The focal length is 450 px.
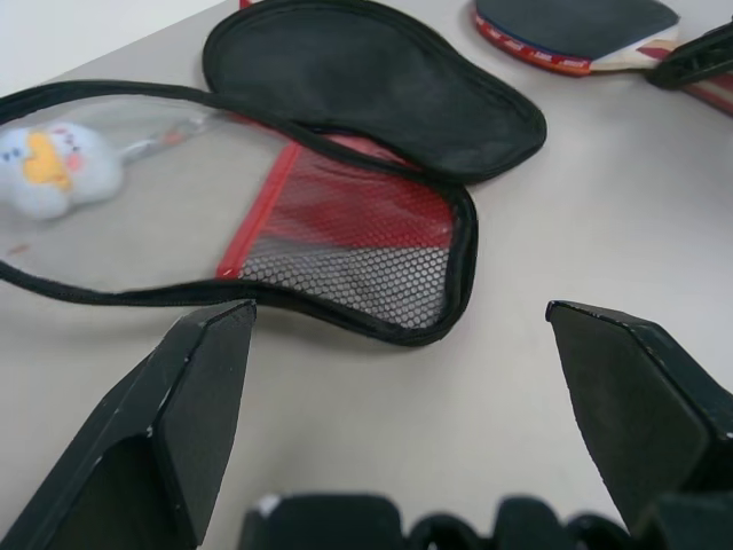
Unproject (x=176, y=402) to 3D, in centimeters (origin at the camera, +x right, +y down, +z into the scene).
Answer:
(-2.7, 1.8, 6.2)

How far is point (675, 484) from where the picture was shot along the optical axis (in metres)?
0.062

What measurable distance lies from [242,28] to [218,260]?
0.207 metres

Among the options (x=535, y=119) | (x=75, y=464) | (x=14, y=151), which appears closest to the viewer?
(x=75, y=464)

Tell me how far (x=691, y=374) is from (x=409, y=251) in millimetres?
150

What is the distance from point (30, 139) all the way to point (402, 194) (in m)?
0.172

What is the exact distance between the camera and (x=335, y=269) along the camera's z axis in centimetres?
19.7

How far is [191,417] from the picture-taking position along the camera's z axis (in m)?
0.066

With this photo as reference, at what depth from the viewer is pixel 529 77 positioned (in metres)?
0.326

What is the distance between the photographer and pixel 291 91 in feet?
0.925

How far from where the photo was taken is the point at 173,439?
6.1 cm

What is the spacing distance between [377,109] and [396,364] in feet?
0.561

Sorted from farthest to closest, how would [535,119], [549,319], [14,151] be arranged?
[535,119], [14,151], [549,319]

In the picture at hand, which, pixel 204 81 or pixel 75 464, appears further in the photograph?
pixel 204 81

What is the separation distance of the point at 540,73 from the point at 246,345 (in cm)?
32.3

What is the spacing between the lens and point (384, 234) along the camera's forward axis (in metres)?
0.216

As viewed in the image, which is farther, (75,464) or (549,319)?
(549,319)

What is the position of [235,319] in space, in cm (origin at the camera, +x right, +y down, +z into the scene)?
(-2.7, 0.9, 9.1)

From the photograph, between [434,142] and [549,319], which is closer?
[549,319]

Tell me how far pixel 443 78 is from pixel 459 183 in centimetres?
10.8

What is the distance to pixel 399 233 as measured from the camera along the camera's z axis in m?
0.217

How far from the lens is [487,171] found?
0.814 feet

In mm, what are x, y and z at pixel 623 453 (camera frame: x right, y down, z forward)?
(42, 29, 74)
